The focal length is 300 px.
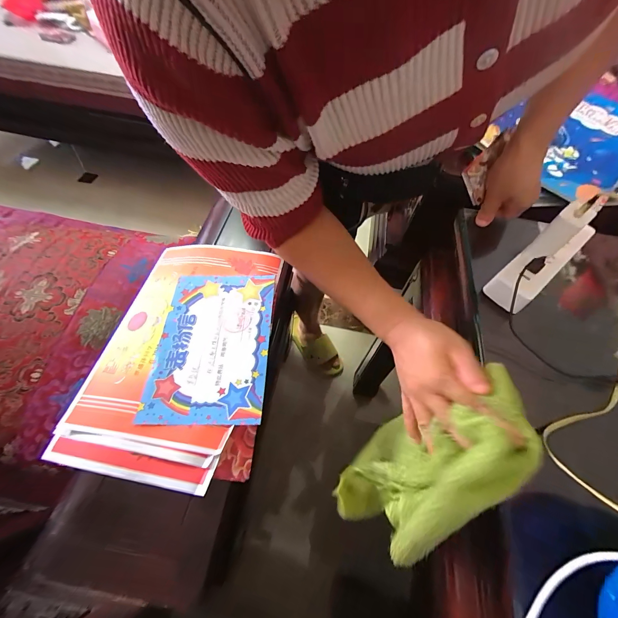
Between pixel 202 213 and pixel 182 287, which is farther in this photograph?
pixel 202 213

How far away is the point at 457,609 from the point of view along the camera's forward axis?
28.4cm

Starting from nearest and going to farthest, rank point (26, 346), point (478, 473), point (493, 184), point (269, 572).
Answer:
point (478, 473) → point (493, 184) → point (26, 346) → point (269, 572)

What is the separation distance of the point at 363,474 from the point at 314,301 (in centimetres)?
62.0

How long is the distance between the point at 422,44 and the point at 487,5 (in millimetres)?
36

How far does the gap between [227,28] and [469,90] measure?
6.93 inches

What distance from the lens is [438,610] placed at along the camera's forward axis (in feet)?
1.006

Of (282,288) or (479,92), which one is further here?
(282,288)

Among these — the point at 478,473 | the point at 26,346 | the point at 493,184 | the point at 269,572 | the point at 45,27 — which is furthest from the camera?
the point at 269,572

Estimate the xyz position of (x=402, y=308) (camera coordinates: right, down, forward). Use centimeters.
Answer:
(10.2, -0.1, 33.3)

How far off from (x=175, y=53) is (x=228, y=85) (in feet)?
0.102

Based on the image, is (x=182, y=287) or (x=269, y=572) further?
(x=269, y=572)

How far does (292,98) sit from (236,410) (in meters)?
0.299

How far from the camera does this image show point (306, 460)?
1.616 m

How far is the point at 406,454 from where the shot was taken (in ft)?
1.107

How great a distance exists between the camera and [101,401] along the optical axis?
0.360m

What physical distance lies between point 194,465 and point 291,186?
30.4 cm

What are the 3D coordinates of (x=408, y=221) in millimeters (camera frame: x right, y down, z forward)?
(279, -245, 855)

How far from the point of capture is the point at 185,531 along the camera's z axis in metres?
0.295

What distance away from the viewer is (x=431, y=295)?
1.645 feet

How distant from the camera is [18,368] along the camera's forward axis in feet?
1.492

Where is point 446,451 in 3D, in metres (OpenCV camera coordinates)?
(0.121, 0.126, 0.270)

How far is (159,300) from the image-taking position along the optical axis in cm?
43.3
